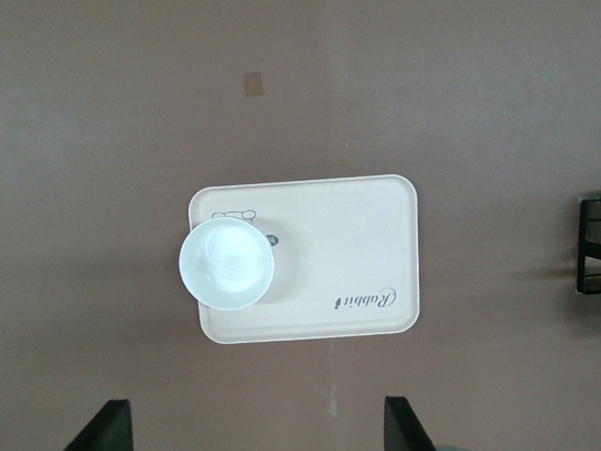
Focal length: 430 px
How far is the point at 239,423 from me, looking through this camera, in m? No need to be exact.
Its depth is about 0.61 metres.
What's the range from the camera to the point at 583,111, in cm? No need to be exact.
About 57 centimetres.
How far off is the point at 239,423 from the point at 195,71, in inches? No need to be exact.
They're about 20 inches apart.
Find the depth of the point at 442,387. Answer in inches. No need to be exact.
Roughly 24 inches from the viewpoint.
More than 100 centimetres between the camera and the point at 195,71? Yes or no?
No.
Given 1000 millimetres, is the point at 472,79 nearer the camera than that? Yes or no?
Yes.
